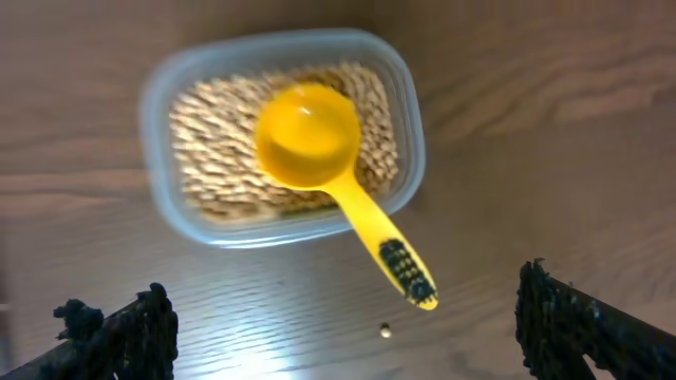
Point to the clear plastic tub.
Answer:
(407, 106)

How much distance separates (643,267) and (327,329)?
298 millimetres

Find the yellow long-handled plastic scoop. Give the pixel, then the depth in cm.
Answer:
(316, 133), 21.2 cm

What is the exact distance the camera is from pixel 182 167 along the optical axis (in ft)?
0.673

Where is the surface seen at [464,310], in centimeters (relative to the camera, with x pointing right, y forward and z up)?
(11.2, 29.4, -10.6)

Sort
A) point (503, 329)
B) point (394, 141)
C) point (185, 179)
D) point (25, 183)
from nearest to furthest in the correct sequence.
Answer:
1. point (185, 179)
2. point (394, 141)
3. point (25, 183)
4. point (503, 329)

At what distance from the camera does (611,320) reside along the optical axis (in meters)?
0.062

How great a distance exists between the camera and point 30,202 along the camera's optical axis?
25.0cm

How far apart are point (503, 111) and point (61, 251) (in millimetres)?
371

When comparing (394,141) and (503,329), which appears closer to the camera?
(394,141)

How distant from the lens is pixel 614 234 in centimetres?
31.2

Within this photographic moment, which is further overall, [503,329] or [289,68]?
[503,329]

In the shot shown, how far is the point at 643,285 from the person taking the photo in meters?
0.316

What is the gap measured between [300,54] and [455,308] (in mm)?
239

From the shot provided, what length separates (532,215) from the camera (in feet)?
0.987

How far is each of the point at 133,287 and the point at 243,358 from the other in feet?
0.332

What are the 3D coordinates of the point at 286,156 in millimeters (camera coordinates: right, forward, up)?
(-30, 213, 19)

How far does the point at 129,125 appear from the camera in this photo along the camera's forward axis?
257 mm

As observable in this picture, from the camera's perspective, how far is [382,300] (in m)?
0.285
